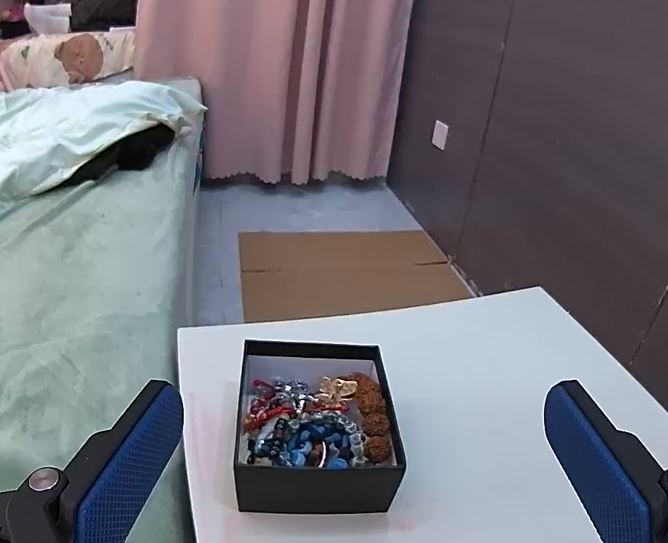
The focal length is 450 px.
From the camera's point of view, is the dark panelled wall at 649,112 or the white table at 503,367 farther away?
the dark panelled wall
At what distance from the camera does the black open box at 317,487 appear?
Depth: 24.6 cm.
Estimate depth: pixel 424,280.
Roughly 132.0 cm.
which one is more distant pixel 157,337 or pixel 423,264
pixel 423,264
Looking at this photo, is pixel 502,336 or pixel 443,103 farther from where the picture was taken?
Pixel 443,103.
